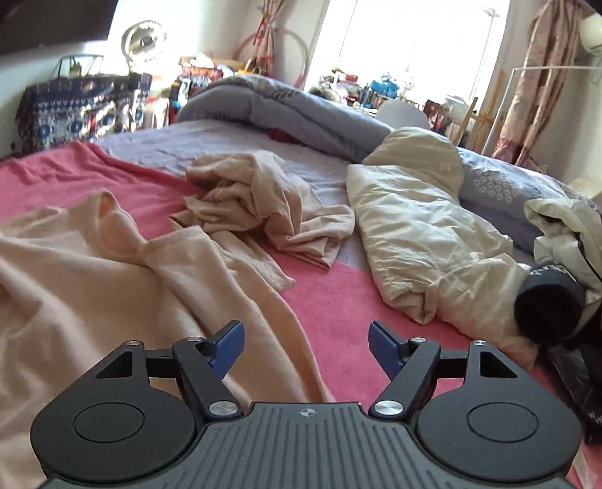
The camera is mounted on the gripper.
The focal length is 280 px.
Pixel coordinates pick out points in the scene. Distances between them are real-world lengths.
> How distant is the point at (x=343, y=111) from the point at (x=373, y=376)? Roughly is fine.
Looks like 81 cm.
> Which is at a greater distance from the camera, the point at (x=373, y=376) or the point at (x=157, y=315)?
I think the point at (x=373, y=376).
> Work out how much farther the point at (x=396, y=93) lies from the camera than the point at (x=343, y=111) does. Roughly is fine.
The gap is 157 cm.
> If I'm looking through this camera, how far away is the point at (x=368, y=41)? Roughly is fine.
That's 225 cm.
